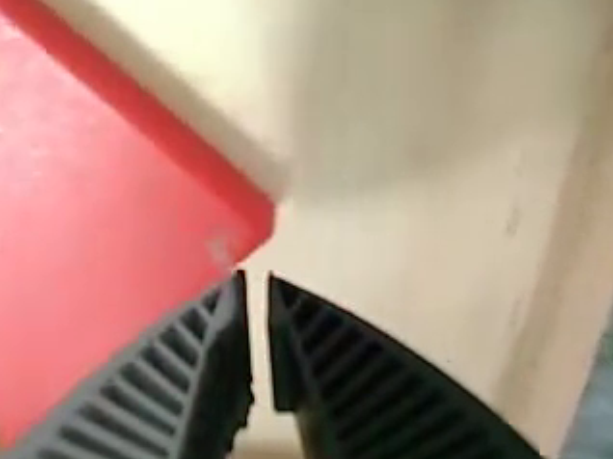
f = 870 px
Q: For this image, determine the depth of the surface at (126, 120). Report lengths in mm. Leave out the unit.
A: 136
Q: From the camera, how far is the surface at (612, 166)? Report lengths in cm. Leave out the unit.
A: 13.5
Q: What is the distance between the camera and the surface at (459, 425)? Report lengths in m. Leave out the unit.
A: 0.095
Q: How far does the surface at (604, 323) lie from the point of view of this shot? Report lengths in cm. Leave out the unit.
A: 14.8
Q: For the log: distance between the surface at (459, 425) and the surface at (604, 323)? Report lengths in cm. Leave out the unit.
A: 6.3
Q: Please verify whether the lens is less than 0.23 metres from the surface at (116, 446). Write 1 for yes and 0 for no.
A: 1
